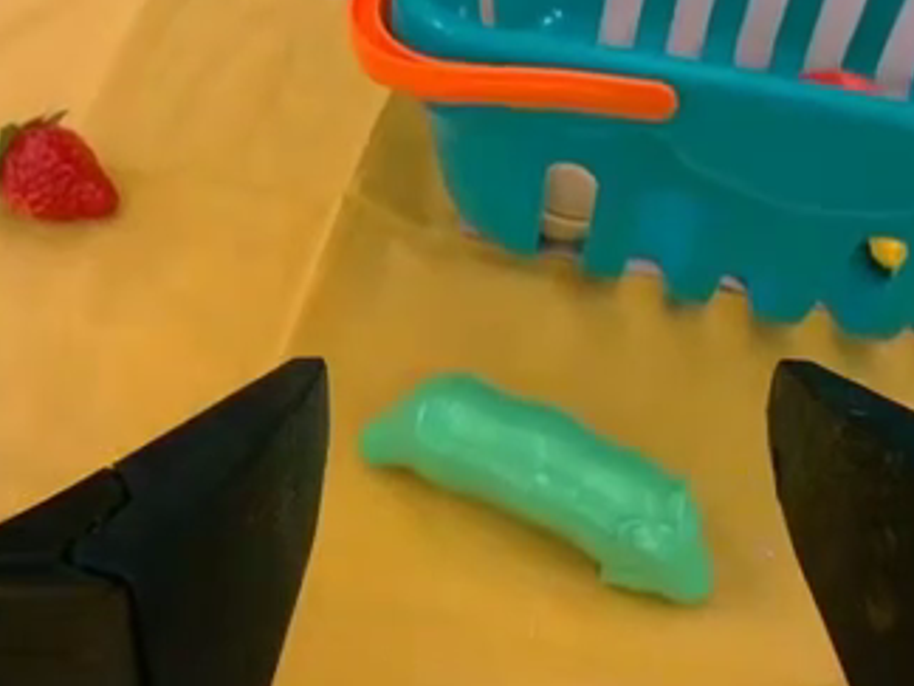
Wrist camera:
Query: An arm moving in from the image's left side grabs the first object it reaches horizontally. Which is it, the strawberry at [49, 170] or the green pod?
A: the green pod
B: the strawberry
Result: B
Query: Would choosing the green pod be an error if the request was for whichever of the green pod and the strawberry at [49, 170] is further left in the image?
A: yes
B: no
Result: A
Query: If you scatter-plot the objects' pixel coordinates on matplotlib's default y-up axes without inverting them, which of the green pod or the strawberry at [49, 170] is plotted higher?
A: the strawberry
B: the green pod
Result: B
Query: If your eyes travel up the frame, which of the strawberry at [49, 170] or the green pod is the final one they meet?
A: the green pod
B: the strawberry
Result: B
